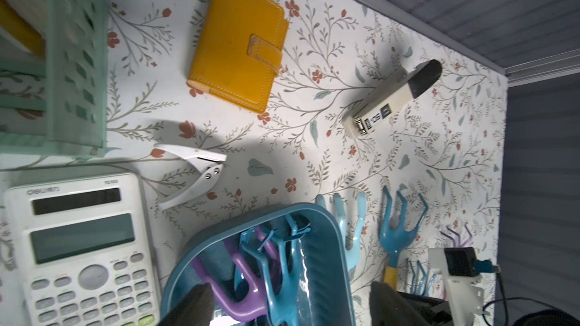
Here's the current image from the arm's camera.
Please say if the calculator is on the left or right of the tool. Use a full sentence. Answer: In the photo, the calculator is found to the left of the gripper.
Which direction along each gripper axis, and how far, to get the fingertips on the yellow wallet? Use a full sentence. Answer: Seen from the gripper's frame, the fingertips reach the yellow wallet by moving 4.7 cm left, 8.3 cm up and 16.6 cm forward.
